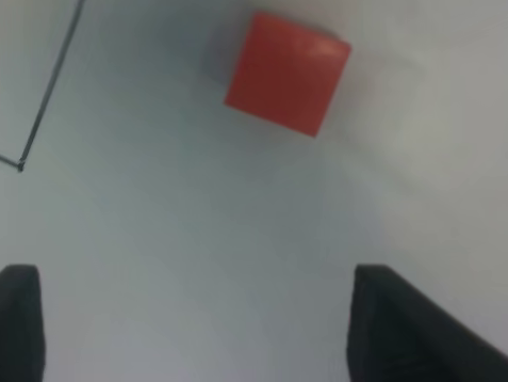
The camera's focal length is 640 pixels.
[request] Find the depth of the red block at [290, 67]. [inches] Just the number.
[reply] 10.2
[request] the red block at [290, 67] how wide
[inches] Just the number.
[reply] 1.6
